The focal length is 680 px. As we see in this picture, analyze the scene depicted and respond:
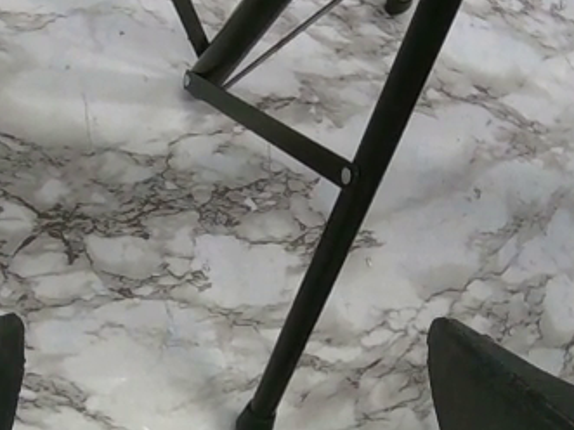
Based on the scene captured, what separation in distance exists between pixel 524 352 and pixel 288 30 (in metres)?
0.268

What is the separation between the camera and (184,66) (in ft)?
1.333

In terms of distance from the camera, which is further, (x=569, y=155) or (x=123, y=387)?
(x=569, y=155)

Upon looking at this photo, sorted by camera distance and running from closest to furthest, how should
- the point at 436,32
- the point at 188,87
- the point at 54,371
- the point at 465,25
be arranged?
the point at 436,32, the point at 54,371, the point at 188,87, the point at 465,25

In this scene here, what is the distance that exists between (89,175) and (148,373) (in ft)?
0.350

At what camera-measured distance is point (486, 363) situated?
114mm

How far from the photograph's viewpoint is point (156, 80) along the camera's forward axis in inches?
15.48

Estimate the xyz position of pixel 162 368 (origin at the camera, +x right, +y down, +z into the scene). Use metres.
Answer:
(-0.063, 0.077, 0.335)

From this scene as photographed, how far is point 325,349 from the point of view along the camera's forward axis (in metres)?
0.386

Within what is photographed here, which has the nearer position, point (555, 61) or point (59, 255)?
point (59, 255)

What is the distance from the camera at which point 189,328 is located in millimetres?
350

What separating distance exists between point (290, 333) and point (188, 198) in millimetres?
115

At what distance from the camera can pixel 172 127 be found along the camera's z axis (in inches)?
15.26

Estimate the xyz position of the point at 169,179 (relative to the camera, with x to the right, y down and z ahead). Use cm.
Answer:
(-6.5, -1.9, 37.5)

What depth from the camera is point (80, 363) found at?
31.6cm

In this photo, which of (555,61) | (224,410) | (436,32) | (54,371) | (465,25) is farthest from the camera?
(555,61)

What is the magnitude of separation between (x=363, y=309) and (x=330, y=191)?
0.076 meters

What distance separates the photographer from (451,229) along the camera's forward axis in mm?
468

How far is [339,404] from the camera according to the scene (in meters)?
0.378

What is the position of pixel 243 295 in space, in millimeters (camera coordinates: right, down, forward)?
(-24, 44, 372)

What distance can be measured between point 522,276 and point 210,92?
267 millimetres

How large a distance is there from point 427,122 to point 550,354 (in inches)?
7.23

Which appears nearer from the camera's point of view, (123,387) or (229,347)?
(123,387)
